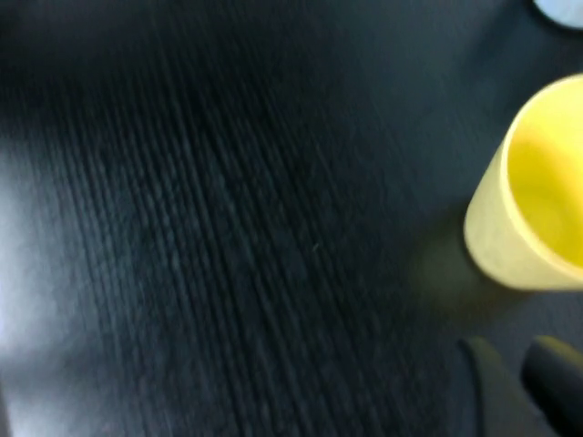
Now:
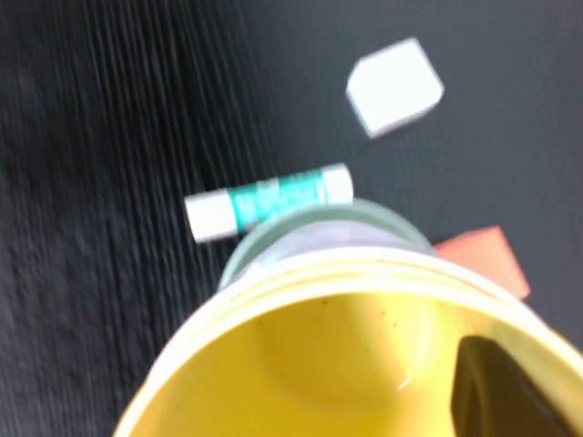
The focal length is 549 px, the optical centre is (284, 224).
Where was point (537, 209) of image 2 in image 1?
out of view
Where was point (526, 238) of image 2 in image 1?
out of view
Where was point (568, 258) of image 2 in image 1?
out of view
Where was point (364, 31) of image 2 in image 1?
out of view
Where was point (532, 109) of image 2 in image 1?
out of view
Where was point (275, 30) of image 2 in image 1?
out of view
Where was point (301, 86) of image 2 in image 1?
out of view
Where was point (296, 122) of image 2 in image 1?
out of view
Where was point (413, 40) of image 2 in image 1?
out of view
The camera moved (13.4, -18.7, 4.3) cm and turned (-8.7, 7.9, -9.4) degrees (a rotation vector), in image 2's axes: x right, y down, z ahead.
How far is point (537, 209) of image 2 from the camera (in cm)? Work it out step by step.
In image 1: out of view, so can't triangulate
Estimated depth ≈ 30.8 cm
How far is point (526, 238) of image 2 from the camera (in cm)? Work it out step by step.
In image 1: out of view, so can't triangulate
Estimated depth ≈ 30.3 cm
